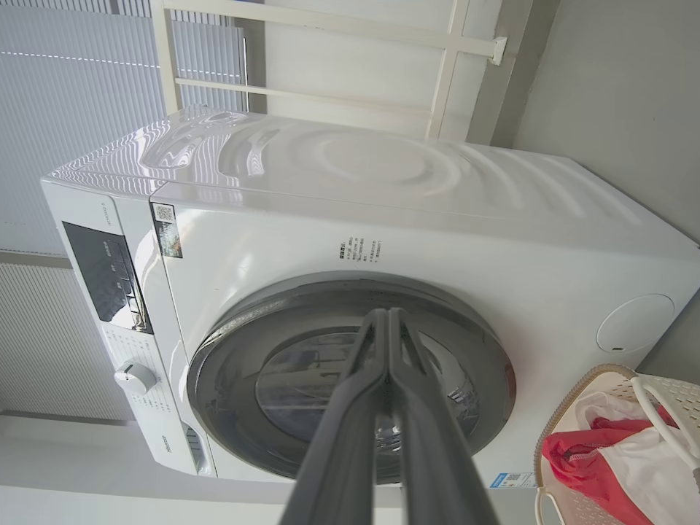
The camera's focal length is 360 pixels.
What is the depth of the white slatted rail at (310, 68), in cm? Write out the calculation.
Actual span ≈ 87.1 cm
Endpoints: (160, 68), (453, 68)
Apparent span = 453 - 160 = 293 px
Distance from the camera = focal length * actual span / apparent span = 360 * 87.1 / 293 = 107.0 cm
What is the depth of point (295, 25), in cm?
110.5
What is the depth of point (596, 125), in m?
0.74
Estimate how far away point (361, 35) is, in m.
1.07
